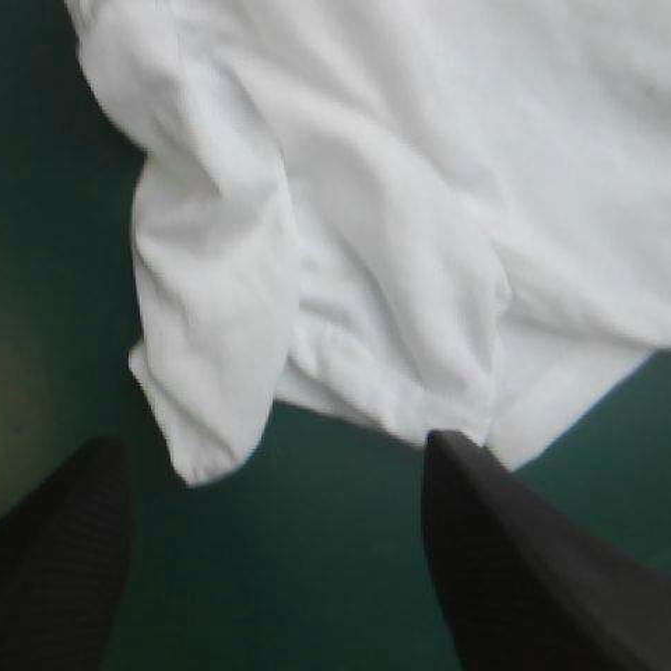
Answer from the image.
How far left or right of the fingertips is the T-shirt near 389,208 (metres)? Answer: right by 0.041 metres
Project the fingertip-to-T-shirt near 389,208 vector onto the approach axis: how long is it (metres)? Answer: approx. 0.136 metres
